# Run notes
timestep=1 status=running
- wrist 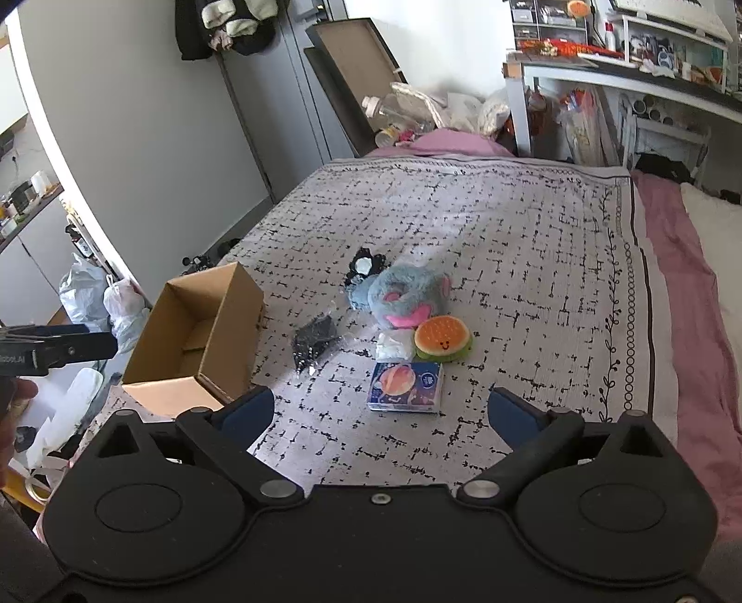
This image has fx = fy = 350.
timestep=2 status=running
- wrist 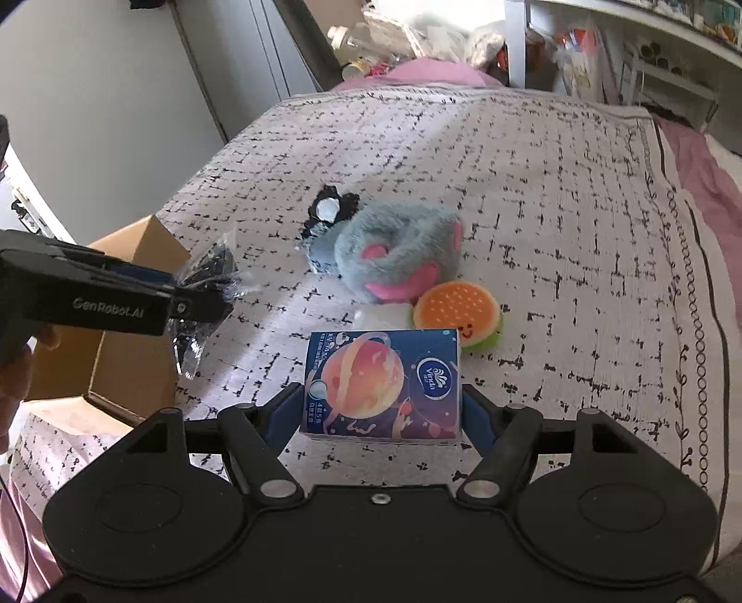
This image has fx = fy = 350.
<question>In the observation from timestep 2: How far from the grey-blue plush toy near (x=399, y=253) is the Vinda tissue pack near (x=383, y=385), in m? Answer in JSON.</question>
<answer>{"result_m": 0.115}</answer>
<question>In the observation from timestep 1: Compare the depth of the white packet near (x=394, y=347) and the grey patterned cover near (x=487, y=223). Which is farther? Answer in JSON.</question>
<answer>{"result": "grey patterned cover"}</answer>
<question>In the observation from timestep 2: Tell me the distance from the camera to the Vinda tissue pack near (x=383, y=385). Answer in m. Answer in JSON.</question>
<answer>{"result_m": 0.134}</answer>
